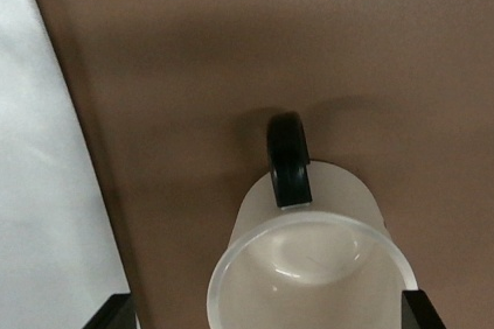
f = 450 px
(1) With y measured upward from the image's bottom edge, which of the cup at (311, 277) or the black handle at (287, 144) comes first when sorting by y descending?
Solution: The black handle.
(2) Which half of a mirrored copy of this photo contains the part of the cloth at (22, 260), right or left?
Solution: Right.
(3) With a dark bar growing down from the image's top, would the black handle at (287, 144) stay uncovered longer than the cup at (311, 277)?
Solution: No.
